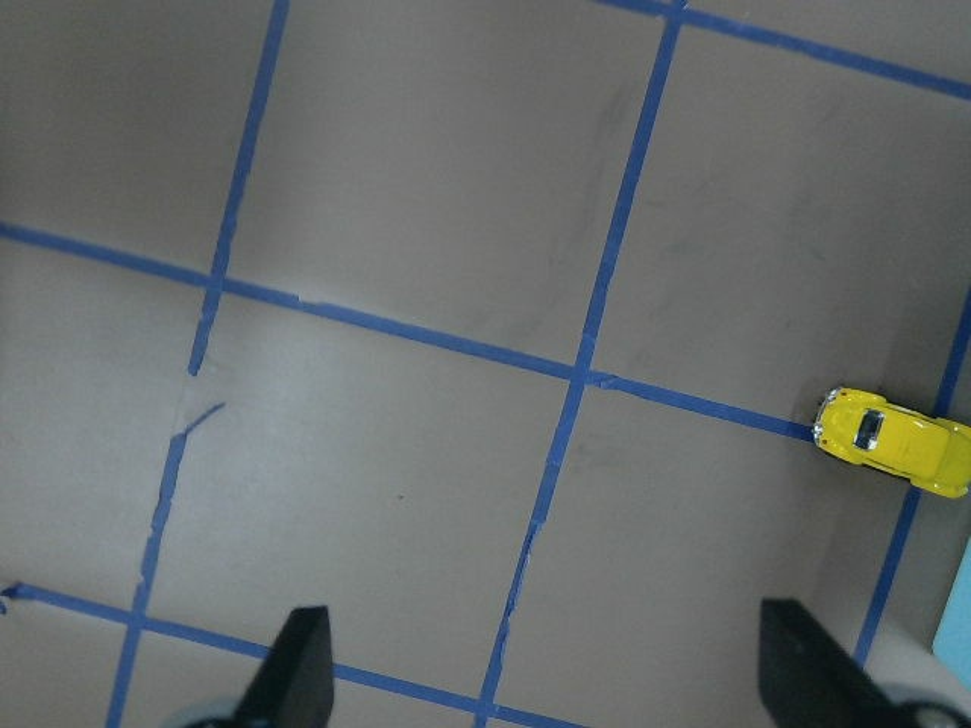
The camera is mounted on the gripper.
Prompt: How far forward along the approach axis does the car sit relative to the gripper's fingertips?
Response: About 28.1 centimetres.

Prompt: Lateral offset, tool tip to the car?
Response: Right 22.4 centimetres.

